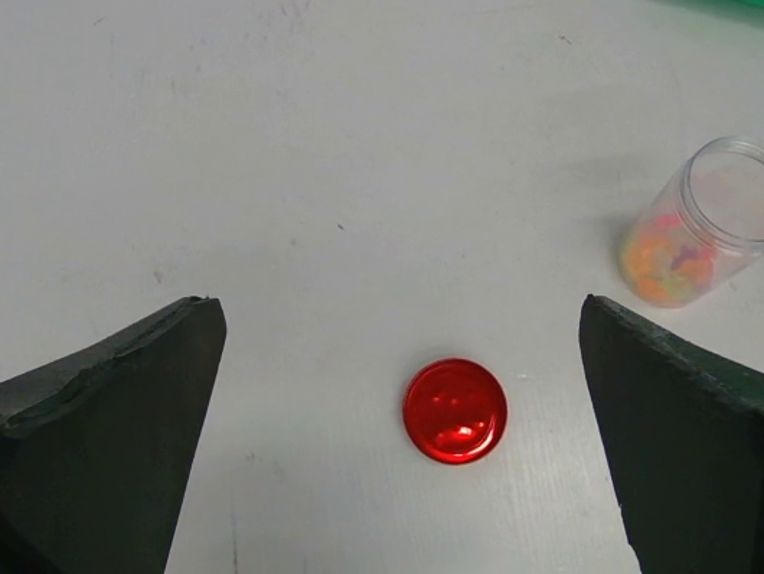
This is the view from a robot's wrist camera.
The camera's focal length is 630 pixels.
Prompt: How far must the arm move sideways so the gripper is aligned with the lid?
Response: Right 3.3 centimetres.

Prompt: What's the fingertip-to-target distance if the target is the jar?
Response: 23.1 centimetres.

